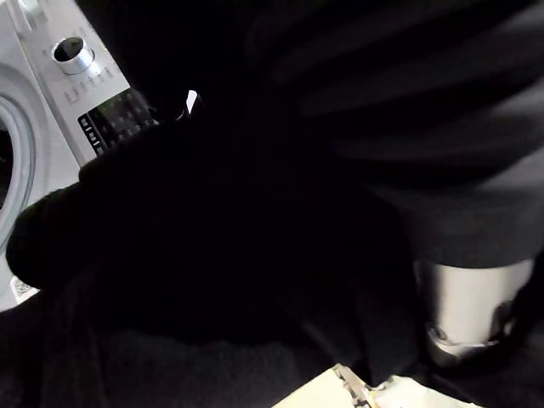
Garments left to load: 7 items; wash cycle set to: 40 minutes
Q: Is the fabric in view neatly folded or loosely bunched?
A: Loosely bunched
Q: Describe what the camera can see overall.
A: Black fabric fills most of the view and hides much of what is behind it. Part of a front-loading washing machine, with a round dial and a dark control panel, shows at the upper left. A shiny silver cylindrical object is at the lower right, and a pale surface peeks out at the bottom.
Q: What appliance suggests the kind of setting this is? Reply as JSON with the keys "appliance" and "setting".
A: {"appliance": "washing machine", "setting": "laundry area"}
Q: What's the depth to the silver knob @ [73, 53]?
A: Close to 316 mm.
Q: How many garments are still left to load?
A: There are 7 items left to load.
